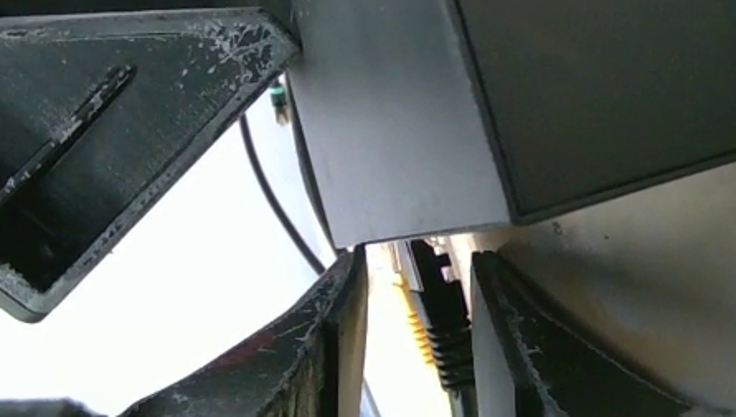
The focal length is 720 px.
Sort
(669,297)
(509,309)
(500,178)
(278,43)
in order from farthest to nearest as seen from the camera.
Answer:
(278,43) → (509,309) → (669,297) → (500,178)

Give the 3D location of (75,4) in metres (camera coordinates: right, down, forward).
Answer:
(-0.088, -0.062, 0.221)

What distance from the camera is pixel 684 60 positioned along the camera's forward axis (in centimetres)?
5.2

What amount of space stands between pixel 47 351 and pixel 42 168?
66.7 cm

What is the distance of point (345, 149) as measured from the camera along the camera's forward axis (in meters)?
0.129

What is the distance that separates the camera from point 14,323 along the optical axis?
29.38 inches

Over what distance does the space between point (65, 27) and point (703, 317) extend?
13.5 centimetres

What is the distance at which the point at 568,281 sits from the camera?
0.358 feet

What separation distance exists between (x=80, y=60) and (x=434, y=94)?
0.388 feet

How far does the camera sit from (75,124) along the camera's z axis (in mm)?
158

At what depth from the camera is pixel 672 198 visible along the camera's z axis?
0.073 meters

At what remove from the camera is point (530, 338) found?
0.313 ft

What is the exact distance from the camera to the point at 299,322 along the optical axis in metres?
0.105

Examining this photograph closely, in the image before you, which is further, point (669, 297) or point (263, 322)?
point (263, 322)

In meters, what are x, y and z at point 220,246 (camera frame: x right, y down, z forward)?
(-0.152, 0.039, 0.769)

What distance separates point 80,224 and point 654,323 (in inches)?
5.23

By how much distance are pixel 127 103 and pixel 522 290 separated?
3.78 inches

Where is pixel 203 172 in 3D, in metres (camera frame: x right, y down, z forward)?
(-0.165, -0.038, 0.745)

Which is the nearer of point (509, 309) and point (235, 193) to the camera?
point (509, 309)

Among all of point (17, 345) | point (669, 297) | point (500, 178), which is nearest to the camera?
point (500, 178)

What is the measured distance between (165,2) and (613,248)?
17.1 centimetres

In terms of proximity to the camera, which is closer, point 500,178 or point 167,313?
point 500,178

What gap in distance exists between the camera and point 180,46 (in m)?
0.154
